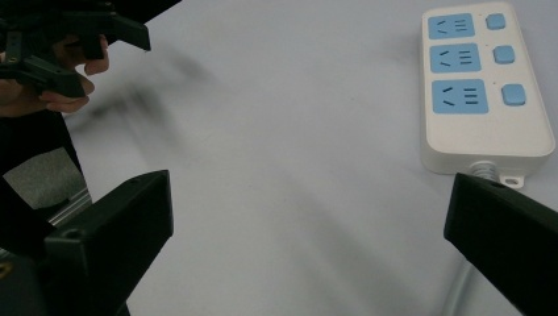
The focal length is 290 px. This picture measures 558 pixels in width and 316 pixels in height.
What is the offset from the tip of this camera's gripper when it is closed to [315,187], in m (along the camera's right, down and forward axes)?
(0.021, 0.017, 0.119)

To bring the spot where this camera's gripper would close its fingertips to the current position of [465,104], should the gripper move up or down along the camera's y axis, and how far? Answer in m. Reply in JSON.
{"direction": "up", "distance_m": 0.044}

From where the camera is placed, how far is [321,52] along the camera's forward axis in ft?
1.058

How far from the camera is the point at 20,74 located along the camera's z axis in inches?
8.93

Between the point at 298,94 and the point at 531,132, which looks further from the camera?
the point at 298,94

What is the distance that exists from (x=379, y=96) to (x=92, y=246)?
0.254 metres

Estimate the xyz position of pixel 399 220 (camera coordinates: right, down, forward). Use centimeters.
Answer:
(8.4, 4.4, 19.8)

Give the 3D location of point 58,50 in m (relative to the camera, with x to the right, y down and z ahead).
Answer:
(-0.241, -0.117, 0.311)

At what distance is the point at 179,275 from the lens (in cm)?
22.2

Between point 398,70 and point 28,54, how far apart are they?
325 mm

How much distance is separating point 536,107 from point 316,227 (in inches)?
6.52

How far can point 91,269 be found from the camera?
0.190 ft

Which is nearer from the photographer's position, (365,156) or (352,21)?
(365,156)

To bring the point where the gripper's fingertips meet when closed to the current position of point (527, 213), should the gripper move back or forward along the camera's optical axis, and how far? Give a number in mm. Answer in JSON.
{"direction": "back", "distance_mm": 46}

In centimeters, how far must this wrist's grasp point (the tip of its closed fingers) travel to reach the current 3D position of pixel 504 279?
6.8

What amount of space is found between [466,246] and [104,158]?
356 mm

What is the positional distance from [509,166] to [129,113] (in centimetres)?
39.0

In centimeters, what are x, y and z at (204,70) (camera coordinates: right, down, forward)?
(-9.6, -11.3, 37.0)

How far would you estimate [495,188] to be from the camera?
78 mm

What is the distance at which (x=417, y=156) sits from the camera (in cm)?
22.0

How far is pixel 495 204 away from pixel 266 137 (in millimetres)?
215

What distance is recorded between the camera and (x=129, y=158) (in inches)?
12.47

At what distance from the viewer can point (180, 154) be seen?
0.974 feet

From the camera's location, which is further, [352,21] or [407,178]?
[352,21]

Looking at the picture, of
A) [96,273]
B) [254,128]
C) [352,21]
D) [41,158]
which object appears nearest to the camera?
[96,273]

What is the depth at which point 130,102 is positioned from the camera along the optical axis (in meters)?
0.378

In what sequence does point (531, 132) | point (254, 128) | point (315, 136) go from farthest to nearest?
point (254, 128)
point (315, 136)
point (531, 132)
